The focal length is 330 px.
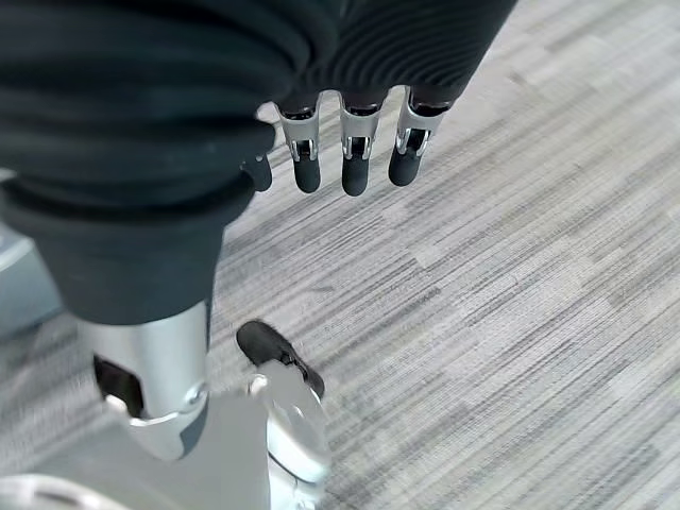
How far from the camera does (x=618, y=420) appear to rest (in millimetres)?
533

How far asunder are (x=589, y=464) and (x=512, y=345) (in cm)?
20.7

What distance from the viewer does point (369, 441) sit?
21.23 inches

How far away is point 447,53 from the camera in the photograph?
0.259 feet

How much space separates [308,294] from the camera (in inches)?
23.45

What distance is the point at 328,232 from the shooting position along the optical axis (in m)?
0.63

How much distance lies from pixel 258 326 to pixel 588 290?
0.57 metres

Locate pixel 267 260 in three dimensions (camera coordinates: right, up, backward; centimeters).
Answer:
(-10.4, 1.7, -61.5)

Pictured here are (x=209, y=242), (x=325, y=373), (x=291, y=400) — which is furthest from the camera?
(x=325, y=373)

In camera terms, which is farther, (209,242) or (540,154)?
(540,154)

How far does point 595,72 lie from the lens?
707 millimetres

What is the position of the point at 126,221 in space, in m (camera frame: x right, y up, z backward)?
(-0.028, 0.007, -0.048)

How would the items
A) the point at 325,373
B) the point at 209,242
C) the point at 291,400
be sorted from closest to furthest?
the point at 209,242 → the point at 291,400 → the point at 325,373

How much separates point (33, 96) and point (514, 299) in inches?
25.92

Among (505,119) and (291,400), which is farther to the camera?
(505,119)

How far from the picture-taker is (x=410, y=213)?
2.072 ft

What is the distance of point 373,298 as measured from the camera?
0.59m

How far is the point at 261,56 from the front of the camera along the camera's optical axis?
0.05 m

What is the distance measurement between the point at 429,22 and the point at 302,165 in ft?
0.40

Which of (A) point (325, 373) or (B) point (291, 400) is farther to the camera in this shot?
(A) point (325, 373)

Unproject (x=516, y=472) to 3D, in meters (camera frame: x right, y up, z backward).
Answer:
(0.301, -0.316, -0.523)

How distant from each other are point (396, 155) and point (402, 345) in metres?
0.46

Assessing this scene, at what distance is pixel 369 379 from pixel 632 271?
1.653 feet
